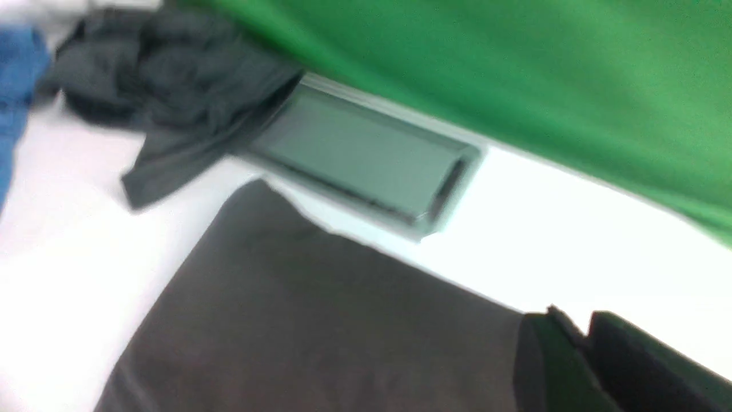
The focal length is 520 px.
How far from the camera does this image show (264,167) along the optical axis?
20.24 inches

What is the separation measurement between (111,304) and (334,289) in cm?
20.1

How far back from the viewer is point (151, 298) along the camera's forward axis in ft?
1.516

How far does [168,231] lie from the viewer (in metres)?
0.495

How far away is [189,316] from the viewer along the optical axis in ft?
1.344

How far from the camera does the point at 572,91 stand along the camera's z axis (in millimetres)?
435

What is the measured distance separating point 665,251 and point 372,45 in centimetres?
32.4

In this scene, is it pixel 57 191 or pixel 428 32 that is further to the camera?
pixel 57 191

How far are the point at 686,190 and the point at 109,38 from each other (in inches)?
22.52

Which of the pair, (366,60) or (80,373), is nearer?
(80,373)

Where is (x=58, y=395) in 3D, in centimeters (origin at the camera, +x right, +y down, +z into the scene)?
(-26.2, 14.8, 42.8)

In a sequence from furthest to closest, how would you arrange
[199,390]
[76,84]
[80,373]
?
[76,84]
[80,373]
[199,390]

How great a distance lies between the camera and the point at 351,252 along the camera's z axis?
1.509ft

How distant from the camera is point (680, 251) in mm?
435

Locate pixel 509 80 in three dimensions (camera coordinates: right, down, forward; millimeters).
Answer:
(117, -119, 458)

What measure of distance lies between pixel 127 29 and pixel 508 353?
1.620 feet

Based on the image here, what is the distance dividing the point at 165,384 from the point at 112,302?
0.122 metres

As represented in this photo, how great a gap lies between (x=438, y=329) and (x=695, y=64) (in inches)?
10.62

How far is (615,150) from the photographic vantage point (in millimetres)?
460

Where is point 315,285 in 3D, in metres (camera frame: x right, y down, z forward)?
(-0.050, 0.058, 0.436)

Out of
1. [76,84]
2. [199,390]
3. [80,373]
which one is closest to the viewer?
[199,390]

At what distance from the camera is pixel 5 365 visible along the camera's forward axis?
44.6 cm

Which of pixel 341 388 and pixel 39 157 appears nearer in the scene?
pixel 341 388
